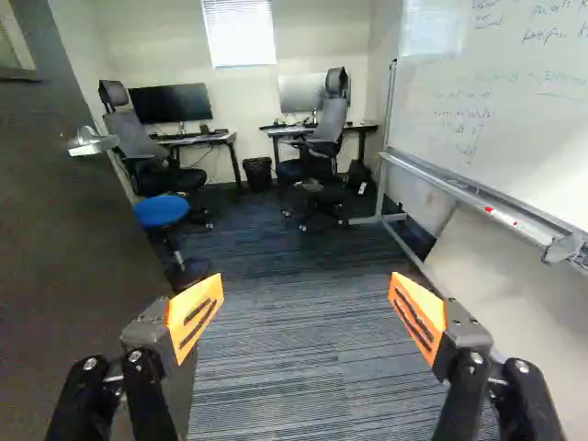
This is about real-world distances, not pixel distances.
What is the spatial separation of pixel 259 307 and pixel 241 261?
1.583 feet

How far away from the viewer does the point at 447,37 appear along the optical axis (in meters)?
0.929

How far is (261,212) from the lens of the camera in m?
2.378

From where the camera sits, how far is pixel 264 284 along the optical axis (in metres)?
1.457

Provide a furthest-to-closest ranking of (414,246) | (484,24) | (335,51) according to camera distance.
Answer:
(335,51) > (414,246) > (484,24)

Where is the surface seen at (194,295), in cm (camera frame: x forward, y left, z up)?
(14.6, 7.3, -4.4)

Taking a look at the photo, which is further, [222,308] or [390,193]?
[390,193]

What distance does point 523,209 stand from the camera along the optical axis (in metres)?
0.725

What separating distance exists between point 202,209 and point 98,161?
1892 mm

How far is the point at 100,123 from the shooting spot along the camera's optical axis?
2092 millimetres

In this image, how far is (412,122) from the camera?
1.276 meters

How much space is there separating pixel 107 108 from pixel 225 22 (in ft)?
4.961

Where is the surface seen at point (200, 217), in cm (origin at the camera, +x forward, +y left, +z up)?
(230.2, 107.3, 13.2)

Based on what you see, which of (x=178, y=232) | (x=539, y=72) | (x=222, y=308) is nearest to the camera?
(x=539, y=72)

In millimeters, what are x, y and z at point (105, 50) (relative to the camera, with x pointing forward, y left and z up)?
(2190, 2062, 1883)

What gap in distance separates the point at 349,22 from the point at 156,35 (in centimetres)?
206.1

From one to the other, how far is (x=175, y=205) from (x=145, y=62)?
2.222 m

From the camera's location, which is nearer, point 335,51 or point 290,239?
point 290,239

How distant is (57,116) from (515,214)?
4.382ft

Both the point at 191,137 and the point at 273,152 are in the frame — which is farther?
the point at 273,152

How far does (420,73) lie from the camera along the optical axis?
114.8 cm

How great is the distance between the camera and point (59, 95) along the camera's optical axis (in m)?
0.502

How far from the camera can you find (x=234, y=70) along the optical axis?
2.451 meters
